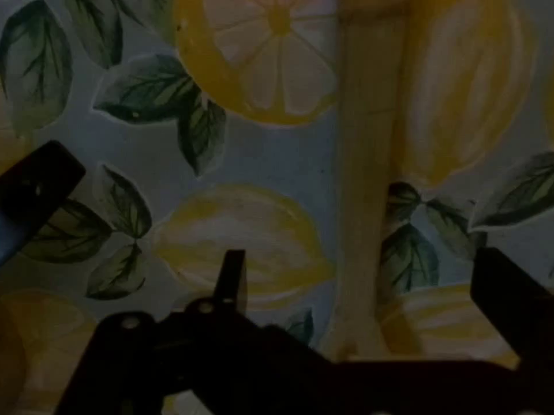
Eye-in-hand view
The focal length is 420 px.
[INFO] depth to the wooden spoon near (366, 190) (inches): 7.2
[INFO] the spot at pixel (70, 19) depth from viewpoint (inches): 6.9
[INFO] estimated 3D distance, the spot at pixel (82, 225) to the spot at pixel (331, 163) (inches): 4.9
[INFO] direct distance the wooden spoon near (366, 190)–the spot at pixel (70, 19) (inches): 5.6
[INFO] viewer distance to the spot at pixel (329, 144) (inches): 7.2
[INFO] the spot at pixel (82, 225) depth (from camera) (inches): 8.2
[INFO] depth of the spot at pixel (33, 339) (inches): 9.4
